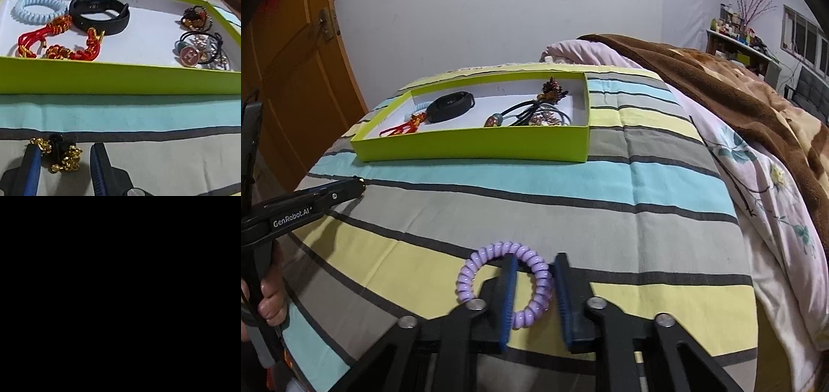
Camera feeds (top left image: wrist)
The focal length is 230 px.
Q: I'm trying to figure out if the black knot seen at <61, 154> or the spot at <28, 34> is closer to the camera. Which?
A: That's the black knot seen at <61, 154>.
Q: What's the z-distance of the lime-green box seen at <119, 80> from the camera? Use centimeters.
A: About 15.9 cm from the camera.
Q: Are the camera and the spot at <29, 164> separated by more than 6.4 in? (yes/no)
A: no
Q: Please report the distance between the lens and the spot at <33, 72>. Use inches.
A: Estimated at 5.3 in.
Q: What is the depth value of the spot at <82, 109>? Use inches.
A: 6.2 in or so.
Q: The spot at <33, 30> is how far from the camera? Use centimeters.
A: Looks like 19.5 cm.
